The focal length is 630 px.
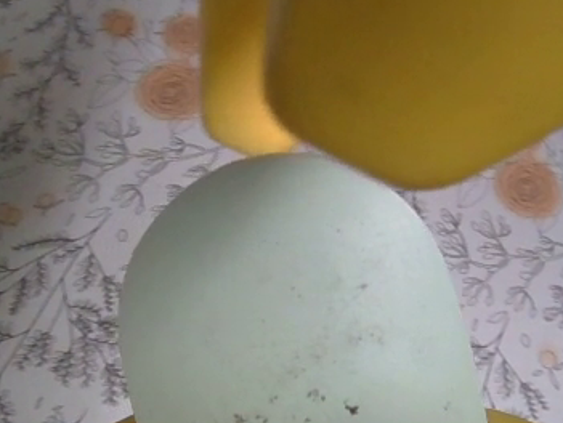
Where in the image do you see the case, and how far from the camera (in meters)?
(300, 377), 0.069 meters

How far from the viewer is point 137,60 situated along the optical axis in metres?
0.351

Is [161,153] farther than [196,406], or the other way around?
[161,153]

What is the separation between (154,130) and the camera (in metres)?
0.331

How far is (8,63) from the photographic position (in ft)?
1.115

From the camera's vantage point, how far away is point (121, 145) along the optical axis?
1.067 feet

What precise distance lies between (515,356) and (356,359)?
256 mm

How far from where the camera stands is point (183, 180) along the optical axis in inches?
12.60

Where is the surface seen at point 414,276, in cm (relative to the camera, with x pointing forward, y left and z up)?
(7.4, -1.6, -0.8)

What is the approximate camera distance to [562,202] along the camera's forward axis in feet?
1.114

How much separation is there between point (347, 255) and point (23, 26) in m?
0.335

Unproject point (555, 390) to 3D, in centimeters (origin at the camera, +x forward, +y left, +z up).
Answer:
(29.1, -13.2, -8.6)

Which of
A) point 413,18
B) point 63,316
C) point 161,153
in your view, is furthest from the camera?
point 161,153

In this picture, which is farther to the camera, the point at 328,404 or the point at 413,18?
the point at 328,404

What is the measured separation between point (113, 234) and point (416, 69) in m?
0.281

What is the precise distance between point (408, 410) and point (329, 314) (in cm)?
1.4

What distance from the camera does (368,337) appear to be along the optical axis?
0.231ft

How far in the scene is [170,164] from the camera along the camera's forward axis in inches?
12.73
